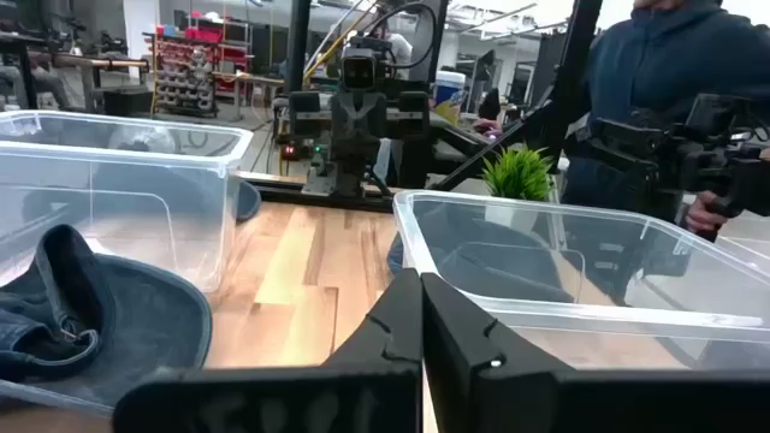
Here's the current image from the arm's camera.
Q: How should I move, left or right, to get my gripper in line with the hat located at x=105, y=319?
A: Left.
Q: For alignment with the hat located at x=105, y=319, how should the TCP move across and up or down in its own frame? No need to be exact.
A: Left: 24 centimeters; down: 13 centimeters.
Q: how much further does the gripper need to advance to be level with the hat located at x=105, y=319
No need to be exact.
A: Roughly 17 centimeters.
